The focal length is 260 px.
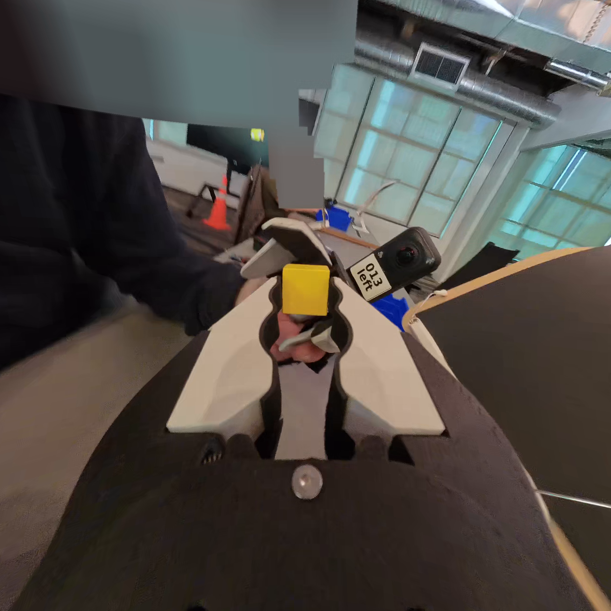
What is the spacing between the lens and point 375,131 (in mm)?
4549

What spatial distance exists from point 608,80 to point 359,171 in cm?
303.3

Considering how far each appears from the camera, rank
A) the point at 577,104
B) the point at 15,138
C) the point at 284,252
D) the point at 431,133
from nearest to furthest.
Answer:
the point at 284,252, the point at 15,138, the point at 577,104, the point at 431,133

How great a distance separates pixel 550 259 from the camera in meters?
0.314

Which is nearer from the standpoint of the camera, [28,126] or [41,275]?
[28,126]

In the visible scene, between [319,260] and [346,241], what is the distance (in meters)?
1.836

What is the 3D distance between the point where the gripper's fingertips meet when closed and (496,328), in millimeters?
229

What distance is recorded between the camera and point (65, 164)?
0.279m

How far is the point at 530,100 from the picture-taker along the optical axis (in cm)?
356.3

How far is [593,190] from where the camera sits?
4352 mm

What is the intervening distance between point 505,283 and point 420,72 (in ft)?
15.236

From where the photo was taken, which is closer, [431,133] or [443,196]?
[431,133]

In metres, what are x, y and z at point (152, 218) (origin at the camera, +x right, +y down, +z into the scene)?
(-0.220, -0.125, 0.368)

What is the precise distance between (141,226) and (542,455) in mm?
480

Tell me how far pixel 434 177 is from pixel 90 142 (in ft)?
18.447

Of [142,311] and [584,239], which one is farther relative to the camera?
[584,239]

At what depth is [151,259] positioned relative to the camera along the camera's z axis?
1.294ft

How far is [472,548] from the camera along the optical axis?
0.042 m

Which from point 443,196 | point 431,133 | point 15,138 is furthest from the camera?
point 443,196

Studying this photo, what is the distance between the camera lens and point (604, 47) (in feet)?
7.547

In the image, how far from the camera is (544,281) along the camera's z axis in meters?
0.288

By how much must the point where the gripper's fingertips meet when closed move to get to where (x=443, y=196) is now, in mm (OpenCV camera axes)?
(2616, -2054, 4698)

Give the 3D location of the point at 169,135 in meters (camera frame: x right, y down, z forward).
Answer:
(-2.376, -2.958, 4.467)

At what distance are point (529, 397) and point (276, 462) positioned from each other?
0.228 metres

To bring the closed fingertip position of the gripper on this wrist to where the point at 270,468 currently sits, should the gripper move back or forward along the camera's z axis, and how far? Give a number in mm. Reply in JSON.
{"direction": "back", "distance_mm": 101}

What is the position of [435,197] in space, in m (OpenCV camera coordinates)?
(2.463, -2.052, 4.869)

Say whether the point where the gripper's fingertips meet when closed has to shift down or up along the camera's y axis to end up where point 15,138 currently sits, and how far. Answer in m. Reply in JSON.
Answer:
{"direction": "up", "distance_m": 0.132}
